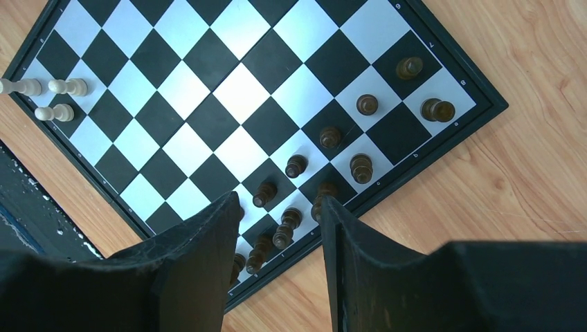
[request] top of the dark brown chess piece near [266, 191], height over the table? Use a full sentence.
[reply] The top of the dark brown chess piece near [266, 191] is 4.8 cm above the table.
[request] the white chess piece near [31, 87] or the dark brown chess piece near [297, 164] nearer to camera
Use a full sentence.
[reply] Of the dark brown chess piece near [297, 164] and the white chess piece near [31, 87], the one nearer the lens is the dark brown chess piece.
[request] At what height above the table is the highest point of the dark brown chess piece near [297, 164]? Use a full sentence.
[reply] Measured up from the table, the highest point of the dark brown chess piece near [297, 164] is at 4.6 cm.
